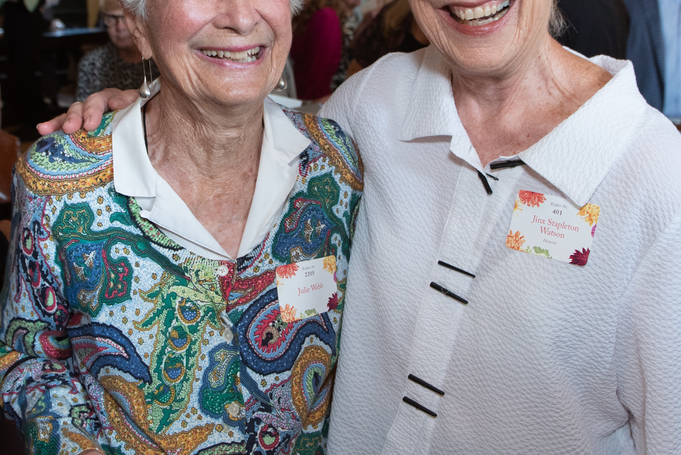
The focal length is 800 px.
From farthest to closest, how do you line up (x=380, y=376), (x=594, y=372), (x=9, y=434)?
(x=9, y=434) → (x=380, y=376) → (x=594, y=372)

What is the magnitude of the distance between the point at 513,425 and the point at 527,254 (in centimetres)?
28

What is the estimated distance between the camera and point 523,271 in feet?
4.14

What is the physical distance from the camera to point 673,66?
4.28 meters

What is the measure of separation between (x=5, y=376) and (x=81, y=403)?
0.15 m

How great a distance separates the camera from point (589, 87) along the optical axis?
1320mm

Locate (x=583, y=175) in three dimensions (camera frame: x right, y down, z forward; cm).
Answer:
(36, -8, 119)

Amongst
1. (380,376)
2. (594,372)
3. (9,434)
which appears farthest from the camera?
(9,434)

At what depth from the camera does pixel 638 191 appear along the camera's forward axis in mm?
1144

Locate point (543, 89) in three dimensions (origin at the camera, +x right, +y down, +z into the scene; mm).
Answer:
(349, -238, 1357)

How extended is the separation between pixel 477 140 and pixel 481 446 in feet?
1.70

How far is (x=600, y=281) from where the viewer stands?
3.89ft

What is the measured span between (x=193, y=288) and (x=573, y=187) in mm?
641

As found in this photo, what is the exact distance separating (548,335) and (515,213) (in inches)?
7.6

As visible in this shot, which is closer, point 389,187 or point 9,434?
point 389,187

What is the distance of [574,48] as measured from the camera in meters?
2.76

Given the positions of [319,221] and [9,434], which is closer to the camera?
[319,221]

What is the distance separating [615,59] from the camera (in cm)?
133

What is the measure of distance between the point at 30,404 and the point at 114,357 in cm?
17

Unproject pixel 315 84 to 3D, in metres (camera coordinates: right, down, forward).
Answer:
(-0.15, -0.86, 4.76)

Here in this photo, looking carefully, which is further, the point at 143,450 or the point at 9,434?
the point at 9,434

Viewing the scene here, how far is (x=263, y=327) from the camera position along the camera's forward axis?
55.5 inches

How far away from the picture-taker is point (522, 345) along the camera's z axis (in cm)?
127
